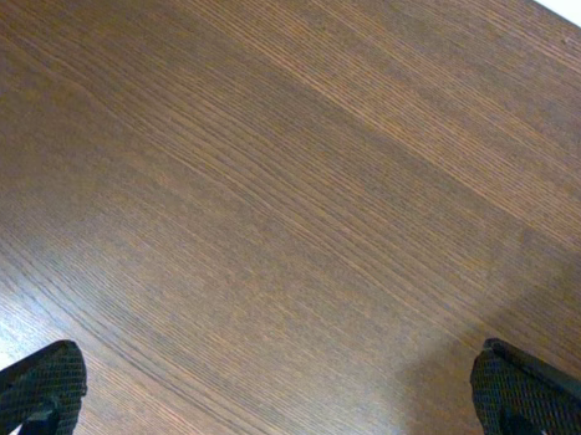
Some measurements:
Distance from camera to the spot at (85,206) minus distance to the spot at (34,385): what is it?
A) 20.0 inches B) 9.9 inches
B) 9.9 inches
